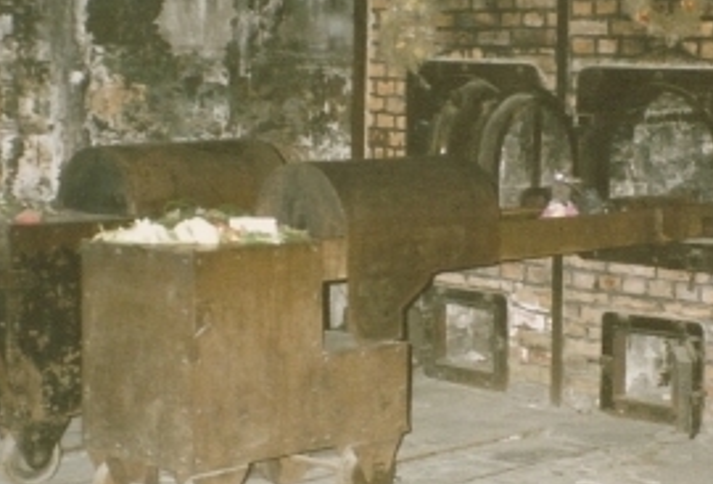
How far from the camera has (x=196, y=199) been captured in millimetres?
6939

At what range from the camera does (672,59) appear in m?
7.35

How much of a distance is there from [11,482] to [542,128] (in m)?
3.25

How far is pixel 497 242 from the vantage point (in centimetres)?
656

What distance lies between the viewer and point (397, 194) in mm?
6159

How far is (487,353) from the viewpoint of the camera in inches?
333

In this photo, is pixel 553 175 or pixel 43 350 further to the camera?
pixel 553 175

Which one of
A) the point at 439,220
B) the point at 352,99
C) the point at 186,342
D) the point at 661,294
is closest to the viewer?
the point at 186,342

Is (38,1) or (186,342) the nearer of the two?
(186,342)

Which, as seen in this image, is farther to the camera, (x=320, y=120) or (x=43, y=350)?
(x=320, y=120)

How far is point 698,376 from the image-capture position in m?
7.27

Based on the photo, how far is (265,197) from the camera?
243 inches

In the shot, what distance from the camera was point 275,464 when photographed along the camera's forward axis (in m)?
6.32

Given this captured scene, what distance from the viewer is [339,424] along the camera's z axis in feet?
19.2

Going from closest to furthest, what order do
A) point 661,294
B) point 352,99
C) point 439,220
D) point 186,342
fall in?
point 186,342
point 439,220
point 661,294
point 352,99

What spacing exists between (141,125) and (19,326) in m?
2.66

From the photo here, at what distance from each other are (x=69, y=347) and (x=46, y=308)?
7.9 inches

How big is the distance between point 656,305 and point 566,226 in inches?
37.2

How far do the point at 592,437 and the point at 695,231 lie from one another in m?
1.07

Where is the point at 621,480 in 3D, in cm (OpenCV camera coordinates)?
(111, 99, 649)

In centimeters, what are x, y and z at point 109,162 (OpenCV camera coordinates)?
(-106, -34, 685)

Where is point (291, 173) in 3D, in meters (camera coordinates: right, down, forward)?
(-0.25, -0.27, 6.11)

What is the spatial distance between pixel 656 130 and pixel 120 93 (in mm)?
2973
